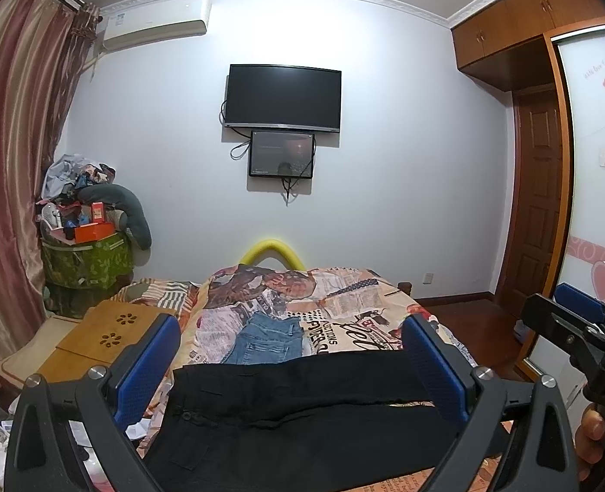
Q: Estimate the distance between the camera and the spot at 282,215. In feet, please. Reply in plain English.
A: Around 5.7 ft.
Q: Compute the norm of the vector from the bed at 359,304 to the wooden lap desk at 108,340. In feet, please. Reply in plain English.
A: Roughly 2.8 ft.
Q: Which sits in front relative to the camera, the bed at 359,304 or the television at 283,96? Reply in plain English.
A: That's the bed.
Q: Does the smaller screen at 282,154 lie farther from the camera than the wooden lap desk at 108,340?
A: yes
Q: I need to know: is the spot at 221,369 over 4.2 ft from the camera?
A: no
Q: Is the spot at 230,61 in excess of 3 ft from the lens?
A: yes
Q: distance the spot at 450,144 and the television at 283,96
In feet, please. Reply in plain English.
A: approx 4.2 ft
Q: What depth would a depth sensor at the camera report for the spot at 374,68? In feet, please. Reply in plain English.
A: 5.0 ft from the camera.
